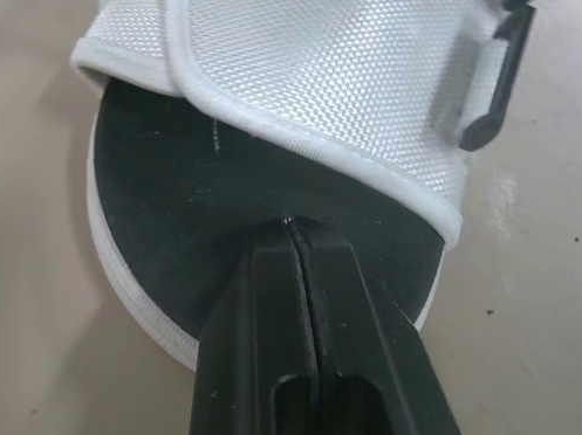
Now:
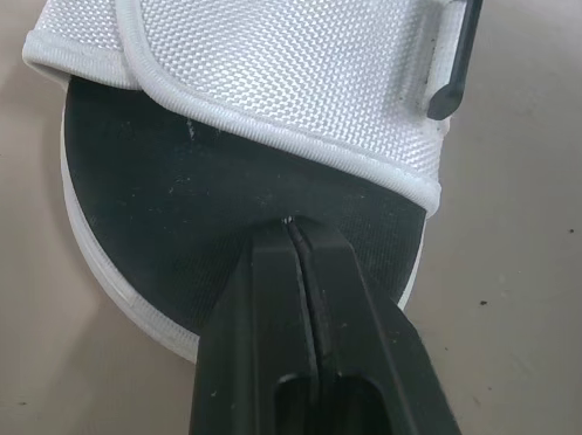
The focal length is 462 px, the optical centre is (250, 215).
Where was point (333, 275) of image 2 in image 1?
on the gripper
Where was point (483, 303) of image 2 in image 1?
[490, 316]
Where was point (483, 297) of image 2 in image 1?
[489, 310]
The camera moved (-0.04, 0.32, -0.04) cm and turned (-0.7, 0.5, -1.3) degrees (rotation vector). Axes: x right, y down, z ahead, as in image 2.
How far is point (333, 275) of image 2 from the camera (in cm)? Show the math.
Same point in image 1: it moves with the camera, so can't triangulate
Depth by eye ≈ 6.7 cm
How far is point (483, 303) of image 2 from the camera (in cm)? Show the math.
Same point in image 1: (490, 316)
Lens distortion: small
With the camera's turn undone = (490, 316) rotated by (0.7, -0.5, 1.3) degrees = (482, 315)
Shift in y = 315 - 303 = 12 px
Pixels from centre = 315 - 215 = 100 px
Depth = (focal length × move down - pixels from centre × move ahead) / shift = (462 × 0.32 - 100 × (-0.04)) / 12 = (147.84 - (-4)) / 12 = 151.84 / 12 = 12.7 cm
